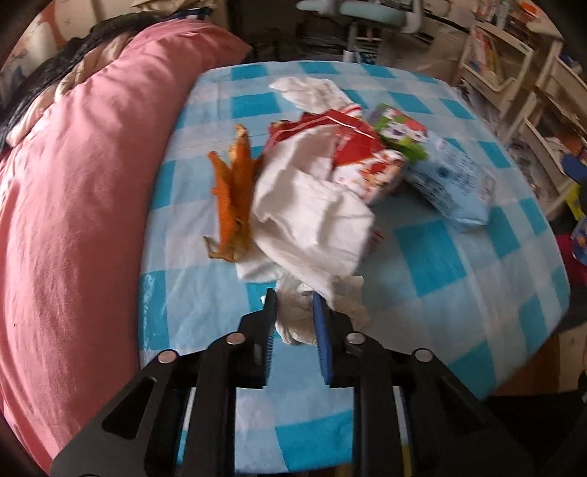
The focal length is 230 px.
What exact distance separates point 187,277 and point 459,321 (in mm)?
201

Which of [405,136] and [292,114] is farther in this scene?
[292,114]

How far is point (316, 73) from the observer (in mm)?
281

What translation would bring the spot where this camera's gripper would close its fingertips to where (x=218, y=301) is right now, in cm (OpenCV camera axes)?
(-4.7, 0.5, 0.5)

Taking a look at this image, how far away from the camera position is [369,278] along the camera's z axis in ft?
0.476

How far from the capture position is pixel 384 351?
7.0cm

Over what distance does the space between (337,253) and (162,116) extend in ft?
0.812

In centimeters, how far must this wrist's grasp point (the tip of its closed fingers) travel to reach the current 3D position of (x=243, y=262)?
3.8

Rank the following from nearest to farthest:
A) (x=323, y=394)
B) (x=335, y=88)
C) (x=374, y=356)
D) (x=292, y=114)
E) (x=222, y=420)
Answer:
(x=222, y=420) → (x=374, y=356) → (x=323, y=394) → (x=292, y=114) → (x=335, y=88)

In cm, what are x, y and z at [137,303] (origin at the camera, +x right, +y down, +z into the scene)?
(-11.2, 4.7, 13.0)

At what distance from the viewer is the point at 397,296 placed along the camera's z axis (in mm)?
139

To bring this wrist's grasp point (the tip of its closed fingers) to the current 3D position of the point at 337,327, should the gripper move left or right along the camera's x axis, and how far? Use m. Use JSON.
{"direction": "right", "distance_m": 0.020}

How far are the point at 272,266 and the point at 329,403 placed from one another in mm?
94

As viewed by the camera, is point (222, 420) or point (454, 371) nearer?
point (222, 420)

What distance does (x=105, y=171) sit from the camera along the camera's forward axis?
14.2cm

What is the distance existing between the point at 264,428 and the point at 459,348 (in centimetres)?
14.5

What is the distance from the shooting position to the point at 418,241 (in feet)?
0.519

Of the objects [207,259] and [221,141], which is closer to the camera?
[207,259]

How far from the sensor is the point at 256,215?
0.439 ft

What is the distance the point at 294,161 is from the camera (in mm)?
140

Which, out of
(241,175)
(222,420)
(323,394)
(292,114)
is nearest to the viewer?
(222,420)

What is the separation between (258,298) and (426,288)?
0.389ft

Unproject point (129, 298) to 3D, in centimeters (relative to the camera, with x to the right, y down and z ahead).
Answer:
(-11.6, 4.3, 12.7)

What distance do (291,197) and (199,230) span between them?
0.075 metres

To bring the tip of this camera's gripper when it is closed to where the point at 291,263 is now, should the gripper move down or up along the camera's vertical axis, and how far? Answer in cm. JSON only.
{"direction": "up", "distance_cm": 2.1}

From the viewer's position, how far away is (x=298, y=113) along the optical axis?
0.741 ft

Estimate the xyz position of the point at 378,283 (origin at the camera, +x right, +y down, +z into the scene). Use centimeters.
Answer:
(5.9, 3.0, 14.3)
